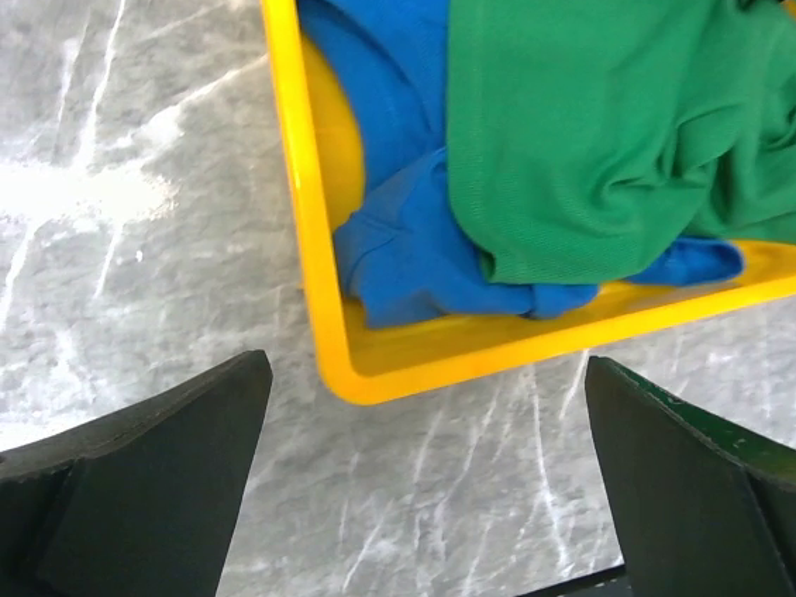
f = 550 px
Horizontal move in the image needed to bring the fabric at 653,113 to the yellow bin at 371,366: left.
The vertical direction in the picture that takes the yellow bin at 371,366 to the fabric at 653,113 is up.
